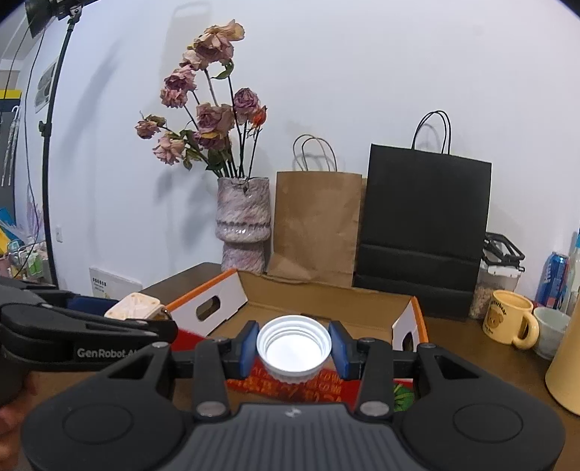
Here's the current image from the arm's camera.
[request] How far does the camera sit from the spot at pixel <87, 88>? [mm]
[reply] ~944 mm
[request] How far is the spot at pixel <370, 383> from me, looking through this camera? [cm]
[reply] ~6.5 cm
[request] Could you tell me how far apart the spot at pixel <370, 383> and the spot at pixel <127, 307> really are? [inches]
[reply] ~7.7 in
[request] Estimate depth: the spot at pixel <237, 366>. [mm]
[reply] ~88 mm
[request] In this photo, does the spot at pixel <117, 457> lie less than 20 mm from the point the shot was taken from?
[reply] No
